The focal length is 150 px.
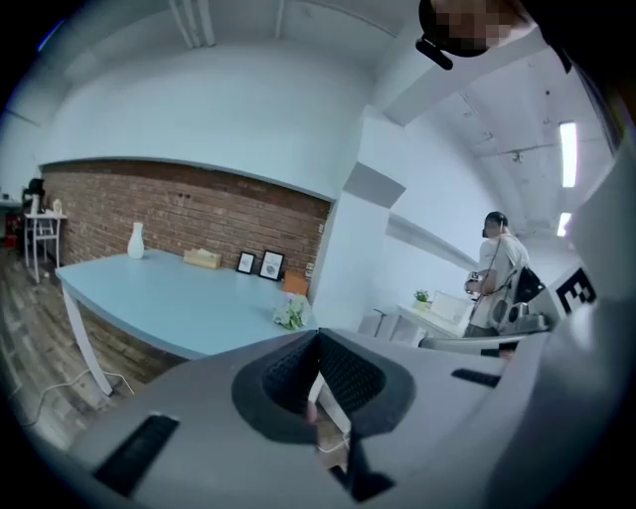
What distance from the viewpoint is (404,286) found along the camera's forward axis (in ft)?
4.692

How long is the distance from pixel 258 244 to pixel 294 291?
1.474ft

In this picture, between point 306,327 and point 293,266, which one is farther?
point 293,266

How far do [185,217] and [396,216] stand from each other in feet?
5.558

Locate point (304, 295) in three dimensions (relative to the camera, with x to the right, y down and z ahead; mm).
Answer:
(-86, 270, 926)

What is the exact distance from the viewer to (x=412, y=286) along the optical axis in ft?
4.794

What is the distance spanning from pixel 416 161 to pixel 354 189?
917mm

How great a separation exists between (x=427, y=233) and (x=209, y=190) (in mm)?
1977

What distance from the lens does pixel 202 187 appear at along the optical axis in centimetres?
89.0

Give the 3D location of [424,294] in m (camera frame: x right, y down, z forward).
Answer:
(1.009, 0.390, 1.207)

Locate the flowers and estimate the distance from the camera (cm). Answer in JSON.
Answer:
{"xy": [290, 315], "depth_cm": 51.1}

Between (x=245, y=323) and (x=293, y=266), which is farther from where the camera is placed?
(x=293, y=266)

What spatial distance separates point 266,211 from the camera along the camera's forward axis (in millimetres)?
1042

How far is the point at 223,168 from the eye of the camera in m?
0.824

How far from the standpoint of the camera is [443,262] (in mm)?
1569

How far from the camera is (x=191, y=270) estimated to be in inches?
28.71

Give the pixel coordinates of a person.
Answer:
[502,269]

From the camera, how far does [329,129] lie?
93.0 cm

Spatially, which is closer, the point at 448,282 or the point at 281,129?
the point at 281,129
